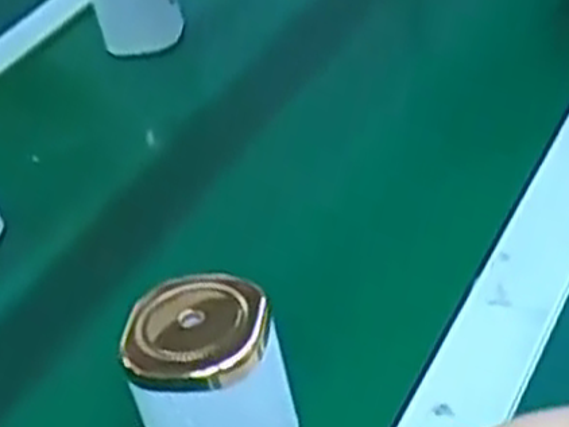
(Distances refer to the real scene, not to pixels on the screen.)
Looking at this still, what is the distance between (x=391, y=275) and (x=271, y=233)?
0.092 m

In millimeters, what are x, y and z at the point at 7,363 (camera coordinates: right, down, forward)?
(-164, 89, 612)

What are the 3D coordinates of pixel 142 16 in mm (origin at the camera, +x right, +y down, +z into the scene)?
(-99, -137, 741)

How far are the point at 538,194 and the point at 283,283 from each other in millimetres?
288

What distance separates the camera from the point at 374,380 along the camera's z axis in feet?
2.609

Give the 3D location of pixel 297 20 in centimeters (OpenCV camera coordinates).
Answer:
(1.4, -20.9, 115.9)

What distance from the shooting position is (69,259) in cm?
63.3

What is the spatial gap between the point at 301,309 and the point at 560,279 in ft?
1.145

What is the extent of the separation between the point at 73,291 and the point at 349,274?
21.7cm

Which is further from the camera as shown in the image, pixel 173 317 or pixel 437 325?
pixel 437 325

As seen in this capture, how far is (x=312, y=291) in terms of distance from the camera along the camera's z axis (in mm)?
773

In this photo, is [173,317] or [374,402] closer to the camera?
[173,317]

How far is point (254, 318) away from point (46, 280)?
0.906 feet

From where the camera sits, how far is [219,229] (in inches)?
29.95

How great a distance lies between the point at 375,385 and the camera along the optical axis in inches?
31.34

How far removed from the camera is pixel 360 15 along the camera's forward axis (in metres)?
1.125

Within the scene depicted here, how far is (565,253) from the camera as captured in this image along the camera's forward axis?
46.7 centimetres

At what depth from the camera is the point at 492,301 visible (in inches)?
18.25

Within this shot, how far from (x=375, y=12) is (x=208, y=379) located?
0.805 metres

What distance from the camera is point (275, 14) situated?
116.2cm
